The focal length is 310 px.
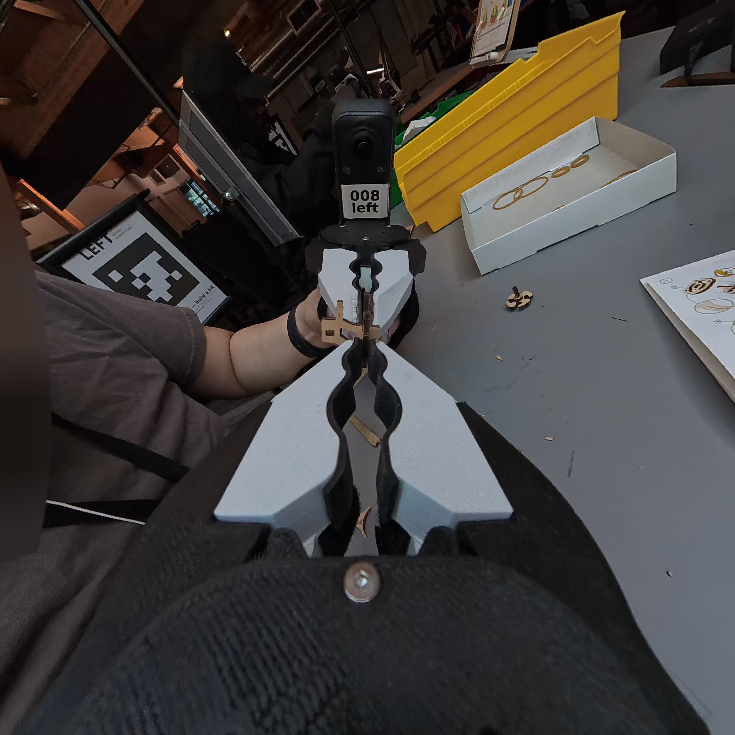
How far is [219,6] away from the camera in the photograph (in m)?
3.668

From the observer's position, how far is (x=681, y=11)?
201.1 centimetres

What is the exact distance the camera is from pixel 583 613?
0.050 metres

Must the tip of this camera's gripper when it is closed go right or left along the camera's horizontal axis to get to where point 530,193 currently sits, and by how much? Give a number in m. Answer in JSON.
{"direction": "right", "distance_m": 0.215}

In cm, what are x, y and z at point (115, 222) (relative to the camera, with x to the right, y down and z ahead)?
(-55.1, -31.6, 67.4)

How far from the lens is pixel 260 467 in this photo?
75 millimetres

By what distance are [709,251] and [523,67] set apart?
0.512 meters

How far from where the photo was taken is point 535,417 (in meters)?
0.205

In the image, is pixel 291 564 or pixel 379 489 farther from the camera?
pixel 379 489

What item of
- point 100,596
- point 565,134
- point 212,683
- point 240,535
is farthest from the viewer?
point 565,134

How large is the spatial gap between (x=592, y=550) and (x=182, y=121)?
89.7cm

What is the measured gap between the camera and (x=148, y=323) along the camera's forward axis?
0.366 metres

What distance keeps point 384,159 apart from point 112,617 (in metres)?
0.272

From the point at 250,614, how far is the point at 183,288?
0.885m

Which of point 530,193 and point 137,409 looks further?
point 530,193

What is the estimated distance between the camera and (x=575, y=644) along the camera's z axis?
4.3 centimetres

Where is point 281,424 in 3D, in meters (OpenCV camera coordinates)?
(-0.024, 0.016, 0.087)

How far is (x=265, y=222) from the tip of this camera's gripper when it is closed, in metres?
0.741

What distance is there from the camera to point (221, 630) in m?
0.045

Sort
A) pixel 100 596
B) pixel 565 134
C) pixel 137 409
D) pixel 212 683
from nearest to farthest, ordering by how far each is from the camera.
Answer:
pixel 212 683 < pixel 100 596 < pixel 137 409 < pixel 565 134

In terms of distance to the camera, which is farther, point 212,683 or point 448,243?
point 448,243

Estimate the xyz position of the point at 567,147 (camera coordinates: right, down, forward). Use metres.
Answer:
(0.254, -0.280, 0.393)

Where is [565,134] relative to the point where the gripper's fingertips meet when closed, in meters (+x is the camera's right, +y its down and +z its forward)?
(0.249, -0.278, 0.231)

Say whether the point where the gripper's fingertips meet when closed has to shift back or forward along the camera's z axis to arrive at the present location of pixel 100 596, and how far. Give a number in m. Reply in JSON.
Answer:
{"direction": "forward", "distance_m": 0.057}

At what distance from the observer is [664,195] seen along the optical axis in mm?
270

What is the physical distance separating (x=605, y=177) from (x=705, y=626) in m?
0.395

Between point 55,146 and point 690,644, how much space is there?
669.5 centimetres
